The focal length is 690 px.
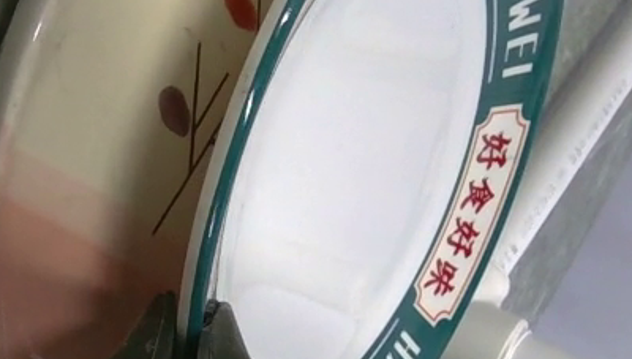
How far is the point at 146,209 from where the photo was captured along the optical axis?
0.142 meters

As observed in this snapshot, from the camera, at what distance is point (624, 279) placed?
0.635m

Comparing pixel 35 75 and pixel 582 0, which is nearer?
pixel 35 75

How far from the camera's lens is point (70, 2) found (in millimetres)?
113

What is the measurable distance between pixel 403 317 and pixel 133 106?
158 mm

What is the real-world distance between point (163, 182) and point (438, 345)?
0.161 meters

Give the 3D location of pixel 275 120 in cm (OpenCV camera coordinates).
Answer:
(-1.0, -1.4, 16.8)

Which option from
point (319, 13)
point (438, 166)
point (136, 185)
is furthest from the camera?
point (438, 166)

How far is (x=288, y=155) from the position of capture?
17.8cm

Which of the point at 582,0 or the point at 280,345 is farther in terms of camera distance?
the point at 582,0

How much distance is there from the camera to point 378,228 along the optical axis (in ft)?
0.761

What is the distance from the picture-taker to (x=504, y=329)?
30.2 centimetres

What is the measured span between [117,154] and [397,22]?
0.094 metres

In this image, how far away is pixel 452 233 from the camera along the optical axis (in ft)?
0.867

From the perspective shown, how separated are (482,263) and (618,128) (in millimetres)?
351

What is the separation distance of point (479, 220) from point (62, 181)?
0.182 metres

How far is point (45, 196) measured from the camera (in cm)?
12.0

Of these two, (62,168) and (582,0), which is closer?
(62,168)

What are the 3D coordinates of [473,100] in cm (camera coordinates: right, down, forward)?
(5.2, -2.6, 24.5)

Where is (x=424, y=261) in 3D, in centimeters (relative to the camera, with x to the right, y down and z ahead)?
(3.9, 3.1, 26.0)

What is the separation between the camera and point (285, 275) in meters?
0.197

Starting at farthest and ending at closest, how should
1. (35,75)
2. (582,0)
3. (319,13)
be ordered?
(582,0), (319,13), (35,75)
